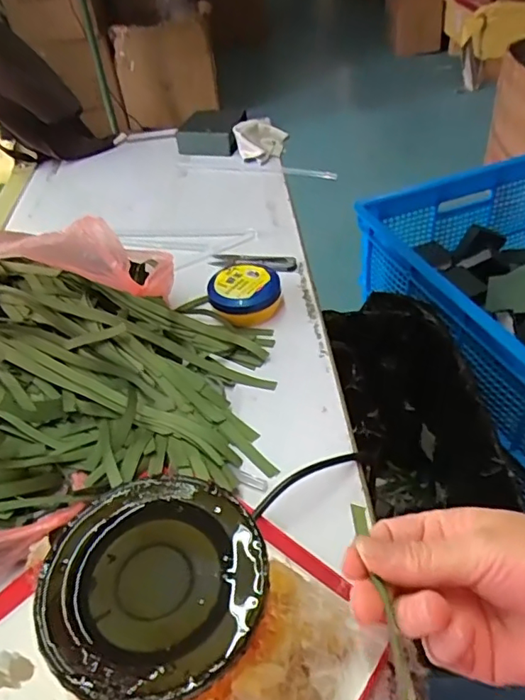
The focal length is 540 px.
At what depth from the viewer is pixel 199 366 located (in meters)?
0.49

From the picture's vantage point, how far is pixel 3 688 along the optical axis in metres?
0.30

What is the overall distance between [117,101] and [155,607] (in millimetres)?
2661

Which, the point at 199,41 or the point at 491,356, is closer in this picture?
the point at 491,356

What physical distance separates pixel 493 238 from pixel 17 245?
1.17 meters

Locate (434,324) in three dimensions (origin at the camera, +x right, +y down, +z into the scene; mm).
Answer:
(301, -45, 950)

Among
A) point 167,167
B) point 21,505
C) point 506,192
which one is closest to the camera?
point 21,505

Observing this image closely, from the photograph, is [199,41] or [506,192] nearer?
[506,192]

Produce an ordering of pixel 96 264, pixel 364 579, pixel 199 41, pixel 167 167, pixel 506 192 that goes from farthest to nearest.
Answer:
pixel 199 41 → pixel 506 192 → pixel 167 167 → pixel 96 264 → pixel 364 579

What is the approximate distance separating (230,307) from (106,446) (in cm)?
17.8

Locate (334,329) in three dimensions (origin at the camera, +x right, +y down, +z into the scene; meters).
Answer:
(0.134, -0.038, 1.013)

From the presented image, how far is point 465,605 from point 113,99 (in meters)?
2.71

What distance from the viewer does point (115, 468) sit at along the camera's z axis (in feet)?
1.31

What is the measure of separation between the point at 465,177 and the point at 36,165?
2.877 ft

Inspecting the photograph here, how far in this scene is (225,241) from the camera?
0.65m

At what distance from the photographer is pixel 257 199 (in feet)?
2.41

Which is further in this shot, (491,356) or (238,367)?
(491,356)

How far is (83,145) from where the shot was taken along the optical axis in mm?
852

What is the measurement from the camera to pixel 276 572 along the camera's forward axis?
1.058 ft

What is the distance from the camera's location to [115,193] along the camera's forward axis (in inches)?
31.49

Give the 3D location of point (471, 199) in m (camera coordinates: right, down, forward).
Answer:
(0.470, -0.338, 1.223)

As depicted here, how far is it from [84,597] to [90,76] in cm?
267.3

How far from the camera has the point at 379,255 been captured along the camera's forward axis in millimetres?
1102
